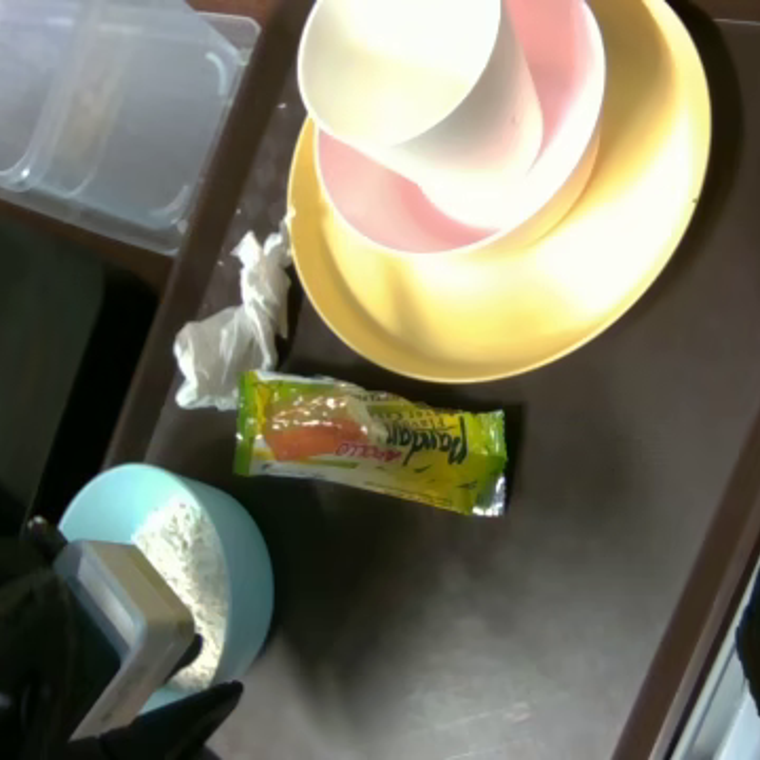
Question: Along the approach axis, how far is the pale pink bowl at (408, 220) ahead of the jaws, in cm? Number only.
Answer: 22.1

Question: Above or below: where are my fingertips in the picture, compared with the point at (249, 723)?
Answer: Above.

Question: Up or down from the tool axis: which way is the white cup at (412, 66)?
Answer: up

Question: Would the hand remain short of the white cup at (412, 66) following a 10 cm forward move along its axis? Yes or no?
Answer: Yes.

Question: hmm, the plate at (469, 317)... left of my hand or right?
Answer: right

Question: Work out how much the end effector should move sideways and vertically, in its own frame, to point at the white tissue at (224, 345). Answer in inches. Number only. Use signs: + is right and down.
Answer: -3.2, 2.0

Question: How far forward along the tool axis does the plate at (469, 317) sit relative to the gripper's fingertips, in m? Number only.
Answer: 0.206

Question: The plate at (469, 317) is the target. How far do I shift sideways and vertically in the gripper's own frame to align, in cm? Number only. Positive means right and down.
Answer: 3.1, 2.8

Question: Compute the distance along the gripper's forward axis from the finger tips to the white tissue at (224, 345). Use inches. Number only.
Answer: 9.0

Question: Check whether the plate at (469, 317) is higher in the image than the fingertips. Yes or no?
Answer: Yes.

